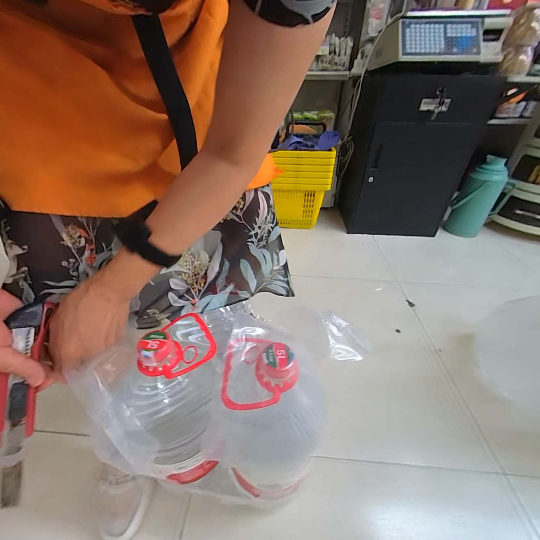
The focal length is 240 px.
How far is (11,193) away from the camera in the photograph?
246 mm

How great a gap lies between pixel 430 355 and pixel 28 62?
0.94 meters

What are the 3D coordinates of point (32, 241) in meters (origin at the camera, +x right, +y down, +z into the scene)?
(-0.250, -0.030, 0.257)

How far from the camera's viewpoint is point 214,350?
0.32m

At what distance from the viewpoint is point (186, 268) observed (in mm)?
402

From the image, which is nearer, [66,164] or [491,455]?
[66,164]

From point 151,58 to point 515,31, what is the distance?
130.9cm

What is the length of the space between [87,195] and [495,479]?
0.84 metres

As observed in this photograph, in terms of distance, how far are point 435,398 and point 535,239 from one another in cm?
96.3

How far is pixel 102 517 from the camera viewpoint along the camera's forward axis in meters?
0.40

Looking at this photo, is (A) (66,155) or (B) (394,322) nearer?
(A) (66,155)

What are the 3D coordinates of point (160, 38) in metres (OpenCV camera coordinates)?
(-0.131, -0.277, 0.291)

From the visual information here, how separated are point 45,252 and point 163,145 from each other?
0.19m

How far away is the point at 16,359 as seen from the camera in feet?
0.83

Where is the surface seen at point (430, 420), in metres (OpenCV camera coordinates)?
(0.370, 0.346, 0.560)

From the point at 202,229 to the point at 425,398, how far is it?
0.67 metres

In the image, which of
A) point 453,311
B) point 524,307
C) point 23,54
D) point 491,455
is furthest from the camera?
point 453,311

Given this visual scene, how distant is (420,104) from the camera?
968mm

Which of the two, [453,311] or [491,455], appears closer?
[491,455]

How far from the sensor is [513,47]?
0.90 meters

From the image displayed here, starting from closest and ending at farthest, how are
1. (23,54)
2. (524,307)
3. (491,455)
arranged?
1. (23,54)
2. (491,455)
3. (524,307)

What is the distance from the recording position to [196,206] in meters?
0.27

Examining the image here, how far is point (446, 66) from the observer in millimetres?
1009
